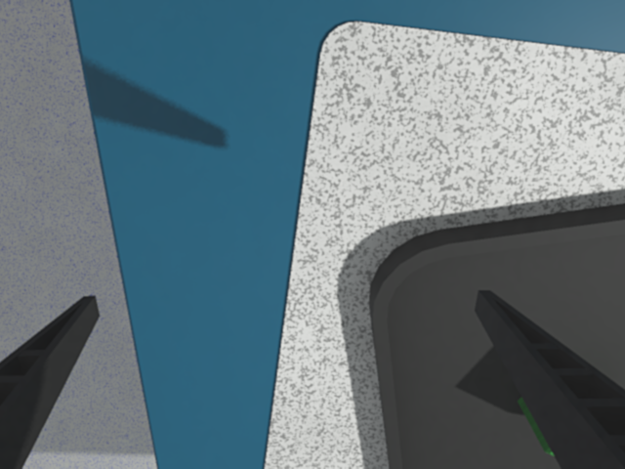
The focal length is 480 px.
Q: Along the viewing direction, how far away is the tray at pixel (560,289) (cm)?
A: The depth is 20 cm.
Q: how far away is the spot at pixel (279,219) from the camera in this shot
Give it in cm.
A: Roughly 19 cm.
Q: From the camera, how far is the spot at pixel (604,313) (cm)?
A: Looks like 21 cm.
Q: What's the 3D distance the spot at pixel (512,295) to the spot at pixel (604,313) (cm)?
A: Best guess: 4 cm.
